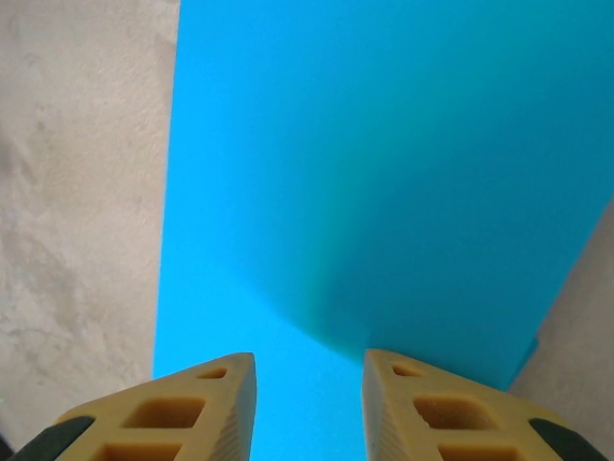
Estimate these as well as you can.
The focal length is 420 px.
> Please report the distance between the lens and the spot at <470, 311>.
approximately 81 millimeters
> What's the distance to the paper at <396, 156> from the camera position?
approximately 80 millimeters
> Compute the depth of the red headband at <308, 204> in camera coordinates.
There isn't a red headband in this view.
